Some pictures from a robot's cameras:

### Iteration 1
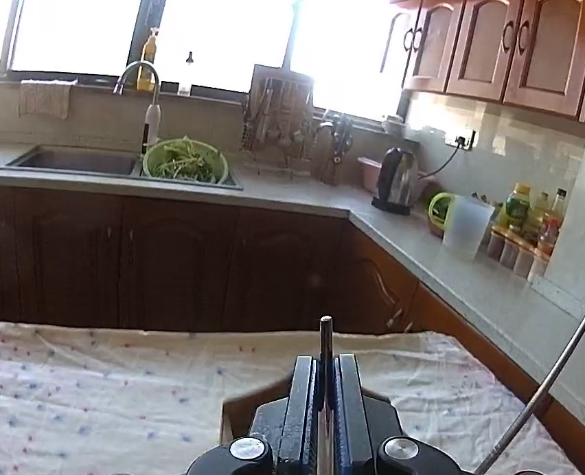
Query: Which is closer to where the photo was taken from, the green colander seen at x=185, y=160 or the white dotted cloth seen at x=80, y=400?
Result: The white dotted cloth
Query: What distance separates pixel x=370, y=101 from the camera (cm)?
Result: 202 cm
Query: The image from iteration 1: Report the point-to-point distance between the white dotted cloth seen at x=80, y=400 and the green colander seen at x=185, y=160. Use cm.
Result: 113 cm
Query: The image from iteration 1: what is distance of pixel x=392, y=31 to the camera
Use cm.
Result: 172 cm

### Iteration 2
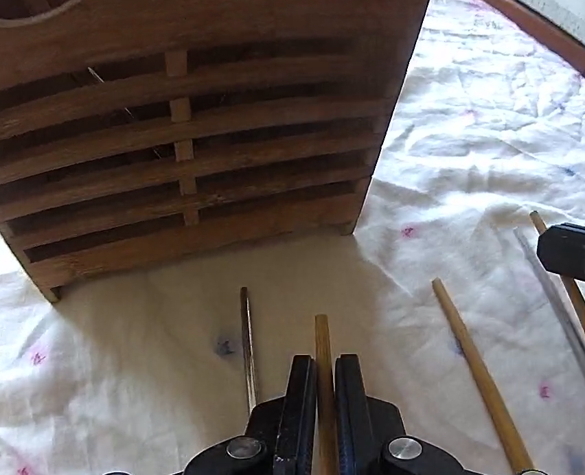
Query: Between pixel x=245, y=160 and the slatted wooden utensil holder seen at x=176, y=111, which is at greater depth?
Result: Pixel x=245, y=160

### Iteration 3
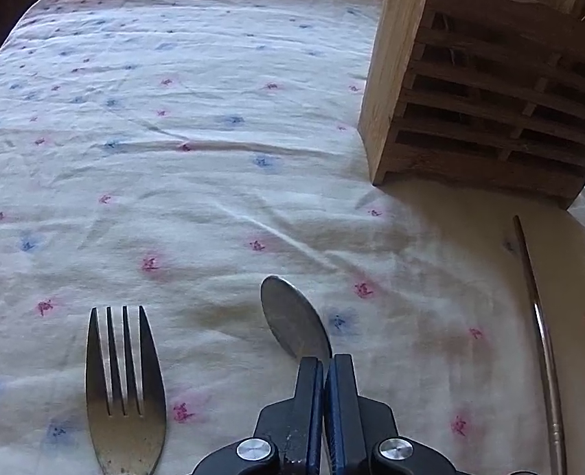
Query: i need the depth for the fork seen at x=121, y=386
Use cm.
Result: 13 cm
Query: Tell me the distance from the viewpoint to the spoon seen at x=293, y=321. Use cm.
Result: 14 cm
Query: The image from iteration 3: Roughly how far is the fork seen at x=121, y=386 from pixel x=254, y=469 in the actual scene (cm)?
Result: 7 cm
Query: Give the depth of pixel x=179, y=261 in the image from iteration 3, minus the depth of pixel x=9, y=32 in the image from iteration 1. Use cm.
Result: -127 cm
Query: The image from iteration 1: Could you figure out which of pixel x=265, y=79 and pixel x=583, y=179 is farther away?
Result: Pixel x=265, y=79
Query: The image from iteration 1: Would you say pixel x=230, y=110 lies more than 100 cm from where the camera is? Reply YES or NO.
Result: YES
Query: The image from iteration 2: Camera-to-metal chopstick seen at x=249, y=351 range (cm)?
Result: 15 cm
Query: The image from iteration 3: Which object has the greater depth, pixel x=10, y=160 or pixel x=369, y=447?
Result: Pixel x=10, y=160
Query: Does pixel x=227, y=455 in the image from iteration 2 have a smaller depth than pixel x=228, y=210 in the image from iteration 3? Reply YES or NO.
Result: YES
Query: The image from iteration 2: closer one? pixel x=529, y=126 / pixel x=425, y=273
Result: Pixel x=425, y=273
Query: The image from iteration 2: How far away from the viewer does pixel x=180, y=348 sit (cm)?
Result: 15 cm
